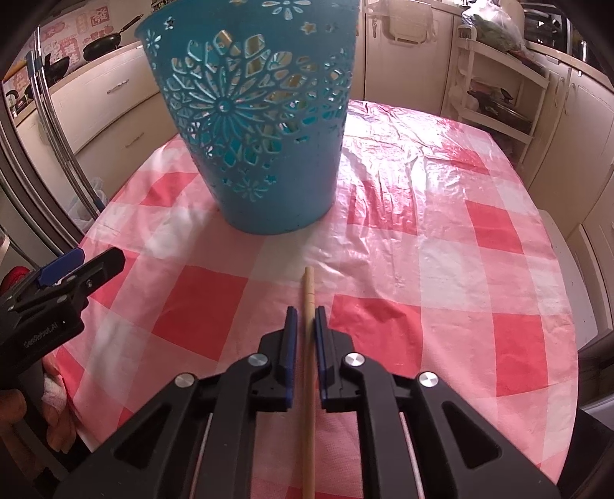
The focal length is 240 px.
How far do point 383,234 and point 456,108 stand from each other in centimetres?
87.8

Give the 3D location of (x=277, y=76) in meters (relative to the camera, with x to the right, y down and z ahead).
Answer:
(-0.012, -0.075, 0.077)

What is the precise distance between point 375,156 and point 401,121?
12.0cm

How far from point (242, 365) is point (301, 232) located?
11.1cm

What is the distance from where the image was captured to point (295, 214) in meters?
0.156

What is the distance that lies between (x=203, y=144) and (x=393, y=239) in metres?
0.135

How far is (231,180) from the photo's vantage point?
5.02 inches

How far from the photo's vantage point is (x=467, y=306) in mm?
123

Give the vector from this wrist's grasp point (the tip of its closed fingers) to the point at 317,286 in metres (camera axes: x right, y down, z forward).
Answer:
(0.006, -0.019, 0.012)

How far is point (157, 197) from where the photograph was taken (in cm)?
20.9

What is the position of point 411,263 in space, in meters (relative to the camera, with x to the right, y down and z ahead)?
(0.069, 0.004, 0.146)

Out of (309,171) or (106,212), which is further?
(106,212)

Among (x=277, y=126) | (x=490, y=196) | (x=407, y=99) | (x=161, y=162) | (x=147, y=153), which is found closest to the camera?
(x=277, y=126)

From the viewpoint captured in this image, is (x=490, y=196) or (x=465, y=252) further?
(x=490, y=196)

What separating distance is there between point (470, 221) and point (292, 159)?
0.509 feet

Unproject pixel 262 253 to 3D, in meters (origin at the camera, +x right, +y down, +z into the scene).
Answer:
(-0.030, -0.003, 0.159)

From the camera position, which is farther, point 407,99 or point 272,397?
point 407,99

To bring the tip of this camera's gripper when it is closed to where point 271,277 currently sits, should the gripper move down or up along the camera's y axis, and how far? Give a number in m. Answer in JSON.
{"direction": "up", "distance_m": 0.024}

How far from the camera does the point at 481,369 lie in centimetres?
9.8

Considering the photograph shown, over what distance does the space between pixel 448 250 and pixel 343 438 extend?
13.9 centimetres

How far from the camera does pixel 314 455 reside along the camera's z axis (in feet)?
0.274

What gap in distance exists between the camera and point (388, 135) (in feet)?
0.814

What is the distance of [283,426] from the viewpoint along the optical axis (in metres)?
0.095

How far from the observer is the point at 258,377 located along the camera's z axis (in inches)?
2.83

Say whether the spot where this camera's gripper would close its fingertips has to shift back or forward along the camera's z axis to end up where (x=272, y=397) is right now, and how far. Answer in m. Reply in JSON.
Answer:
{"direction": "back", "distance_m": 0.065}

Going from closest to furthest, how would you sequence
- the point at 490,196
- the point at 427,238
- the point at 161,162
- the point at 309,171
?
the point at 309,171
the point at 427,238
the point at 490,196
the point at 161,162

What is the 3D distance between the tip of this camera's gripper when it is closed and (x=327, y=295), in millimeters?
19
